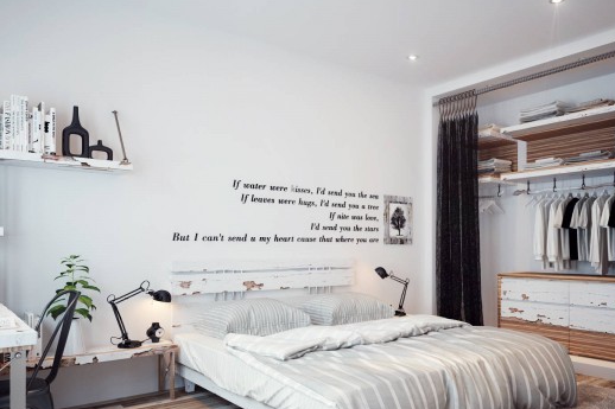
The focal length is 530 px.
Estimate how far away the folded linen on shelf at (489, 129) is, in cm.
520.7
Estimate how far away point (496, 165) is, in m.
5.504
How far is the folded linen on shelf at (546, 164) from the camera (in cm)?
498.2
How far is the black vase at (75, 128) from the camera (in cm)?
331.6
